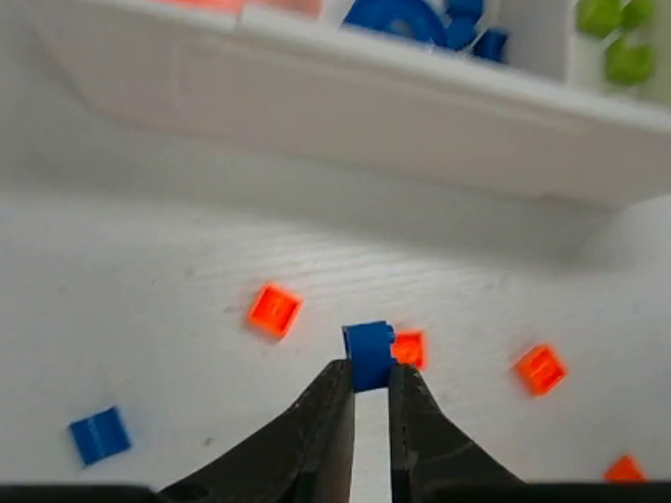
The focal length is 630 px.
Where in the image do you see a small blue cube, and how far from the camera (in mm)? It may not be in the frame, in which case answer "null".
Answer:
(366, 353), 147mm
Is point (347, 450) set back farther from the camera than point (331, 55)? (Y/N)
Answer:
N
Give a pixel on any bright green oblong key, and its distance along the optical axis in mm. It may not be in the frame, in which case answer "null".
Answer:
null
